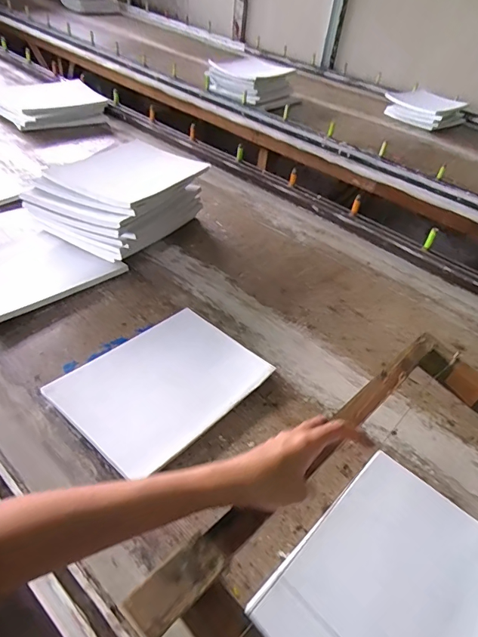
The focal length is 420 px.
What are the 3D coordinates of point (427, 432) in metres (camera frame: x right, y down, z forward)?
(0.277, 0.168, 0.612)

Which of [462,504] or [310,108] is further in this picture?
[310,108]

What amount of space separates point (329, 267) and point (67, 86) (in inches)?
53.18

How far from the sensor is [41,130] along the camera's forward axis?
54.17 inches

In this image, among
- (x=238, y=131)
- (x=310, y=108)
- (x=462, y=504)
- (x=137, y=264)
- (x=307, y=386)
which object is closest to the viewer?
(x=462, y=504)

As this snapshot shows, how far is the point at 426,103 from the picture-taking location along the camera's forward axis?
5.915 ft

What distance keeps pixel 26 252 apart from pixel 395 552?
799 millimetres

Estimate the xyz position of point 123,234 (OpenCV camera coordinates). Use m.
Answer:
(-0.207, -0.149, 0.771)

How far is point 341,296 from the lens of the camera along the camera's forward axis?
0.837m

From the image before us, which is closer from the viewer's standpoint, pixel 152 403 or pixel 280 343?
pixel 152 403

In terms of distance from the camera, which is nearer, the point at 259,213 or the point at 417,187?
the point at 259,213

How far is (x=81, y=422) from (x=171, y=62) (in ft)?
5.711

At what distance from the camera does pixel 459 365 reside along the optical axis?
59.8 cm

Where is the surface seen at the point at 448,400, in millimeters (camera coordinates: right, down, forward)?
(333, 131, 666)

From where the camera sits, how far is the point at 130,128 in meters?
1.454

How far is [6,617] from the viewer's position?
3.467ft

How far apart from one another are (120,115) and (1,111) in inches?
14.35

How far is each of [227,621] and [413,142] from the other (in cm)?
160.9

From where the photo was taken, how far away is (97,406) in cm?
57.9

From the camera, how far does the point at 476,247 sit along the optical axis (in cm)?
212.5

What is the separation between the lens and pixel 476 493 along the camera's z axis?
547 millimetres

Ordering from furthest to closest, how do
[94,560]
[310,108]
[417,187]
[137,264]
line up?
[310,108] → [417,187] → [137,264] → [94,560]

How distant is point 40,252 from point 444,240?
2.021 m
